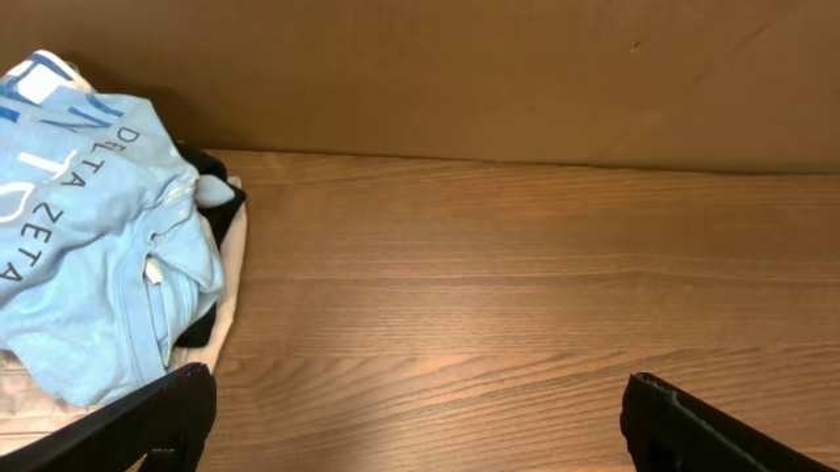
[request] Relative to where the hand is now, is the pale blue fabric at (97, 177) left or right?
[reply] left
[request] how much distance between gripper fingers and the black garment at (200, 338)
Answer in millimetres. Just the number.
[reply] 331
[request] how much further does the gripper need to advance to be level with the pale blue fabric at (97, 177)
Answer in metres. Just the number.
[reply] 0.208
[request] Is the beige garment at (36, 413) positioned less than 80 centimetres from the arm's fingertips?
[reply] yes
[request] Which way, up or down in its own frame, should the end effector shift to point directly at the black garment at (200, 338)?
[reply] down
